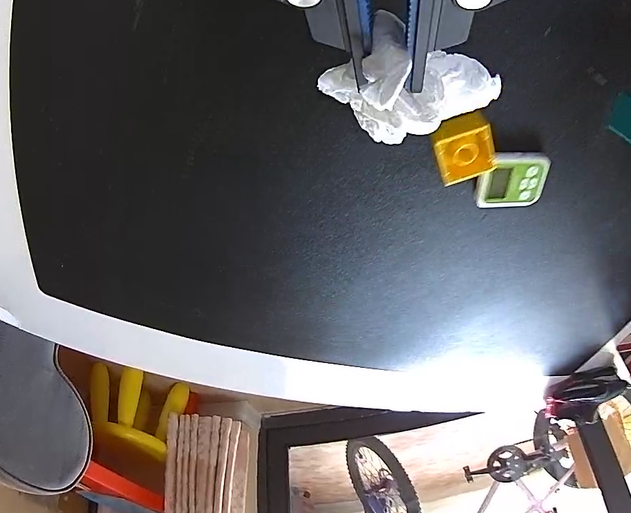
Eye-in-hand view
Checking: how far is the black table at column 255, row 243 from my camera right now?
~303 millimeters.
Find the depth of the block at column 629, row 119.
~147 millimeters.
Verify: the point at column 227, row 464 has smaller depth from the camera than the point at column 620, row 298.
No.
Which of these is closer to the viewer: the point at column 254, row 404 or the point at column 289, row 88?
The point at column 289, row 88.
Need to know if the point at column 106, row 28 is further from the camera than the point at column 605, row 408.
No.
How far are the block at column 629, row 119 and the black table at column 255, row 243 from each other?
~247 millimeters.
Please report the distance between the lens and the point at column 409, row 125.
~132 millimeters.
